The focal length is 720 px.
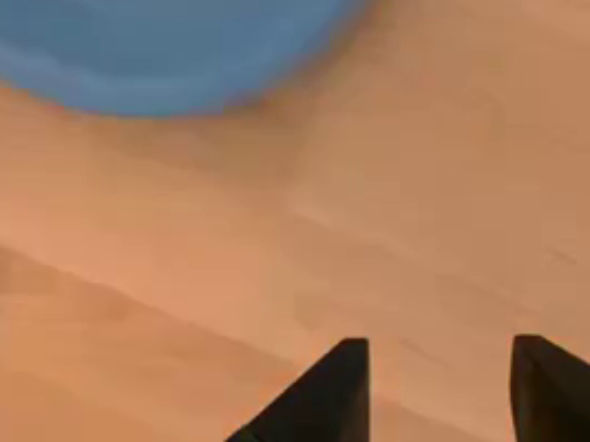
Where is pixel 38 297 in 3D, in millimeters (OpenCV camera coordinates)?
(-85, 26, 248)

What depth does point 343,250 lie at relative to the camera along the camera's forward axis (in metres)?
0.211

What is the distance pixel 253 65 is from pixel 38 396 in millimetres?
158

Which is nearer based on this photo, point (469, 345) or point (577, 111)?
point (577, 111)

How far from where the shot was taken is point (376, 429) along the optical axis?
0.233 metres

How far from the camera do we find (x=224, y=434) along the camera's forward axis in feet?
0.823

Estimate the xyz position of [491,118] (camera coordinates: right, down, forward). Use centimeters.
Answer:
(5.2, -2.7, 18.5)

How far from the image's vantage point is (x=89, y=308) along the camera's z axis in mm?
244

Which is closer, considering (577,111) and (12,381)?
(577,111)

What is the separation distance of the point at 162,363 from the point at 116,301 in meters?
0.026

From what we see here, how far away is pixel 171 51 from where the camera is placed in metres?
0.193

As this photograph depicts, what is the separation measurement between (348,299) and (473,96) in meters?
0.072

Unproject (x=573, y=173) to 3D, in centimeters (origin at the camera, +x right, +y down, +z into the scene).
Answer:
(7.4, -1.3, 18.4)

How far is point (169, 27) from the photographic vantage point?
0.194 metres

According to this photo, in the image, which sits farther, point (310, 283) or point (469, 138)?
point (310, 283)

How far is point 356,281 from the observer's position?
0.702ft

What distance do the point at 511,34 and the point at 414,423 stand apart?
125 millimetres

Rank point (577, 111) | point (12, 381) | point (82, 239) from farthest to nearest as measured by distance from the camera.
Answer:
point (12, 381) > point (82, 239) > point (577, 111)

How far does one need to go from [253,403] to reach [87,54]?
0.400 ft

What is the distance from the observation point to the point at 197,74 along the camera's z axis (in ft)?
0.602

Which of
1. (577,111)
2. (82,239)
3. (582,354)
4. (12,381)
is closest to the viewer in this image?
(577,111)

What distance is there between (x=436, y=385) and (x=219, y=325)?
0.236 feet

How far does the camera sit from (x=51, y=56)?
197 mm
